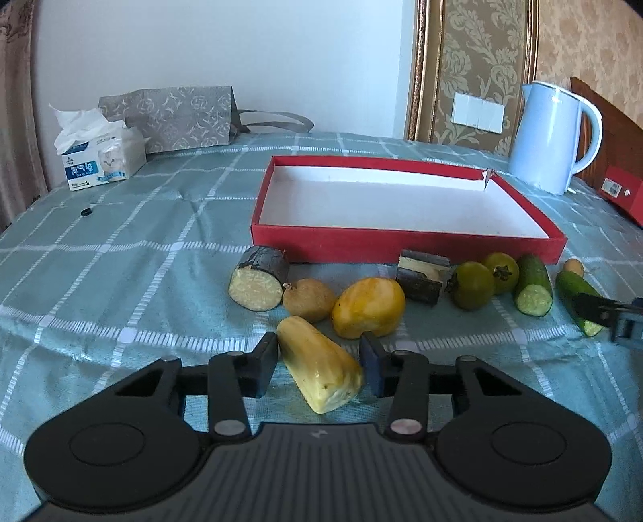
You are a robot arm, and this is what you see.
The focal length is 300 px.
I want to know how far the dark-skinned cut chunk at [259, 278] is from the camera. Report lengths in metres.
The dark-skinned cut chunk at [259, 278] sits about 0.182 metres away.
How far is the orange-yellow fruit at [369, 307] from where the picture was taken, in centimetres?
17.2 centimetres, roughly.
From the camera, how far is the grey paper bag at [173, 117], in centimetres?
Roughly 46.9 centimetres.
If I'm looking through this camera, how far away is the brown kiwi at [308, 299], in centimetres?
It's about 17.9 centimetres away.
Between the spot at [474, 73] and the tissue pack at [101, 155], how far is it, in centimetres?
Roughly 88.2 centimetres.
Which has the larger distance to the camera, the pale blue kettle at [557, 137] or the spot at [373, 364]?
The more distant is the pale blue kettle at [557, 137].
